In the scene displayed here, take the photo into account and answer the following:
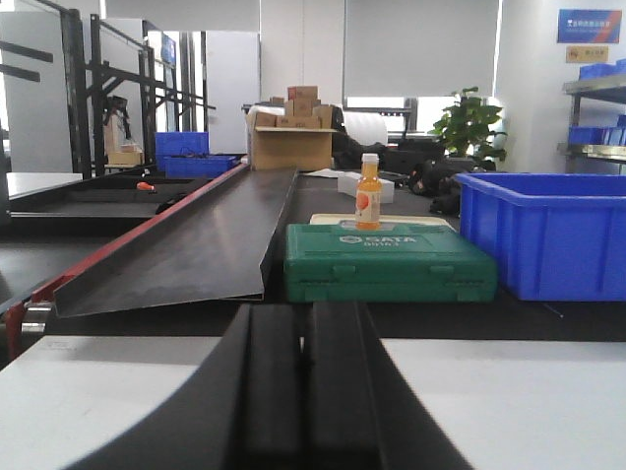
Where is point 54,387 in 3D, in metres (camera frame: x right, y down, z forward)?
(-0.319, 0.188, 0.606)

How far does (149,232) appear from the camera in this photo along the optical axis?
42.54 inches

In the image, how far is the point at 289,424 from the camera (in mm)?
79

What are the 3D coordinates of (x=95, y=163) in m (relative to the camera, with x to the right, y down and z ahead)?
(-1.287, -0.427, 2.848)

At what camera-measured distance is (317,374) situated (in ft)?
0.291

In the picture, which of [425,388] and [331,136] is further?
[331,136]

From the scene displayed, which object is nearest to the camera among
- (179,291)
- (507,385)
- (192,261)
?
(507,385)

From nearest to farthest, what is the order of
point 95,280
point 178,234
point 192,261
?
point 95,280 < point 192,261 < point 178,234

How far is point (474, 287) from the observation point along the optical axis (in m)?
0.785

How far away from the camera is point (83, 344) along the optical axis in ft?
2.364

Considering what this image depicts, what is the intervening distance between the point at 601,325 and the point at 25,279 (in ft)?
4.020

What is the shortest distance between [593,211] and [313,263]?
0.439m

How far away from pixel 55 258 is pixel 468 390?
1.186 metres

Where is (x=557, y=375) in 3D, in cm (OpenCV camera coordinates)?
(32.1, 18.4, 65.7)

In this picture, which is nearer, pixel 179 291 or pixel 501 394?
pixel 501 394

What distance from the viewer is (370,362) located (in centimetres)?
9.3

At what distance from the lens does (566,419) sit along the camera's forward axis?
1.852 feet

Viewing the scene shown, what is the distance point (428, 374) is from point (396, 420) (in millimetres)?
612

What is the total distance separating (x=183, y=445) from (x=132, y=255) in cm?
96.0

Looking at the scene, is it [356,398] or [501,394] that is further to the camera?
[501,394]

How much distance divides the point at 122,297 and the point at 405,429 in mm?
725

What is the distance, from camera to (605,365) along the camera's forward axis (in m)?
0.687

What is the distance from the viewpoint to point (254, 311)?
0.113 m
